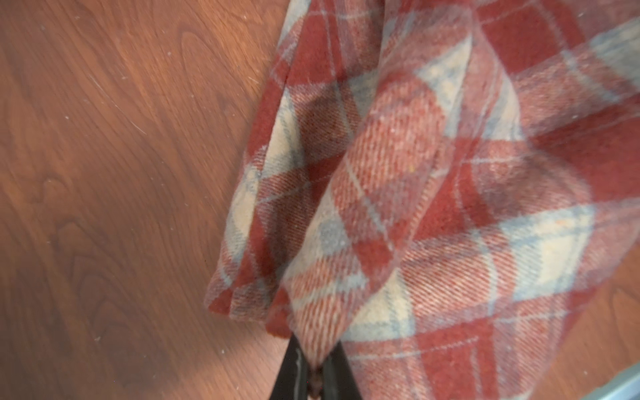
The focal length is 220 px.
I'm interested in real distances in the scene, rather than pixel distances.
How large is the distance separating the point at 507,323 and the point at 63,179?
0.281m

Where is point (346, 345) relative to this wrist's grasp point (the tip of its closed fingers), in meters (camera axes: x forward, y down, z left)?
(0.008, 0.010, -0.014)

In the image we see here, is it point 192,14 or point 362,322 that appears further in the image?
point 192,14

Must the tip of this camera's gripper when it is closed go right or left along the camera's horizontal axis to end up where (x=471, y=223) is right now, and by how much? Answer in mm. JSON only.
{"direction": "right", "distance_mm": 68}

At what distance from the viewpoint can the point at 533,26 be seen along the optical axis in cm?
13.2

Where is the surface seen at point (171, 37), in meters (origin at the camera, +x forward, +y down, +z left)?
(0.163, -0.115, 0.105)

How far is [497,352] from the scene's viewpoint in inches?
4.06

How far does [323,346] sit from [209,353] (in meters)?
0.120

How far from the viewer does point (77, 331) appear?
155 mm

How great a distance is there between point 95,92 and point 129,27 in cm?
5.1

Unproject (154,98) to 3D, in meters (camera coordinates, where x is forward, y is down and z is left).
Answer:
(0.162, -0.073, 0.116)

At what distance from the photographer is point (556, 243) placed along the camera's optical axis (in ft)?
0.312

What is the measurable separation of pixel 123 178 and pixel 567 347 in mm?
322

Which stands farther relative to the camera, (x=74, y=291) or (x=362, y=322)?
(x=74, y=291)

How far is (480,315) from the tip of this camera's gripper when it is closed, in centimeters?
7.2

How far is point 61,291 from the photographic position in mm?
156

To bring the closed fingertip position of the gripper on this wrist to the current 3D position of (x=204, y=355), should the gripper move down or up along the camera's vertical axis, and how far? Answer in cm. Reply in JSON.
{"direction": "down", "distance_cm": 4.5}

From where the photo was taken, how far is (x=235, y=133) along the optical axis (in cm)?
16.0

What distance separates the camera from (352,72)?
0.488ft

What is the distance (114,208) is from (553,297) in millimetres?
259

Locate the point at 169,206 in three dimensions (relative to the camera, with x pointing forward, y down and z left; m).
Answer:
(0.158, 0.000, 0.103)

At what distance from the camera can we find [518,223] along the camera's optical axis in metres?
0.095

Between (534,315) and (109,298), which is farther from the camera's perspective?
(109,298)

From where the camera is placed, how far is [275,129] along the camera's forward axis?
0.137m

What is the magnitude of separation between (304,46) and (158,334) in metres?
0.205
